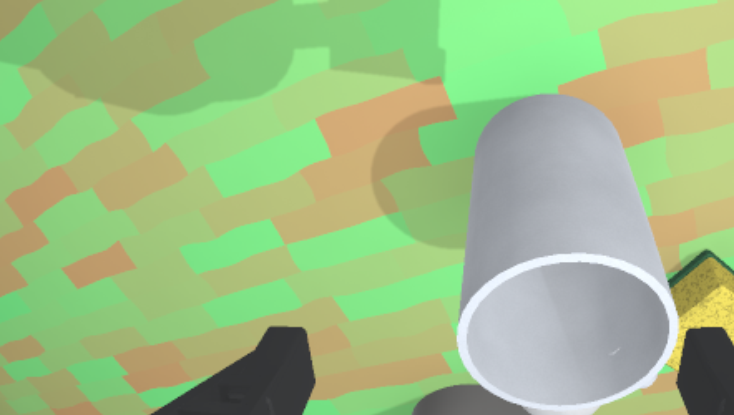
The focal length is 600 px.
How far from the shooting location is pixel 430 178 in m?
0.283

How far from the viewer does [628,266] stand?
0.499ft

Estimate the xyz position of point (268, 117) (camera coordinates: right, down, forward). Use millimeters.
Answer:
(-48, -43, 282)

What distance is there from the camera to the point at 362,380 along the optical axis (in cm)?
37.4

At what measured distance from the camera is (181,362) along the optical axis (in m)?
0.401

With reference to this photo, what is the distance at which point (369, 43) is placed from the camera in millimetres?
252

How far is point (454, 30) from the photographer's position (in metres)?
0.241

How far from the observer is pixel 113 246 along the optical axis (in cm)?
35.0

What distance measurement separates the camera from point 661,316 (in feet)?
0.566

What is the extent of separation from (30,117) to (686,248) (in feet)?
1.207

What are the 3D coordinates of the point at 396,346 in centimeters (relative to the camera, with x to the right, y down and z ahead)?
(1.7, 8.3, 35.0)

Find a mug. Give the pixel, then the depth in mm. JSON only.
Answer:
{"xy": [555, 214], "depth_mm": 170}

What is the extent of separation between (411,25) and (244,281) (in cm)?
17.9
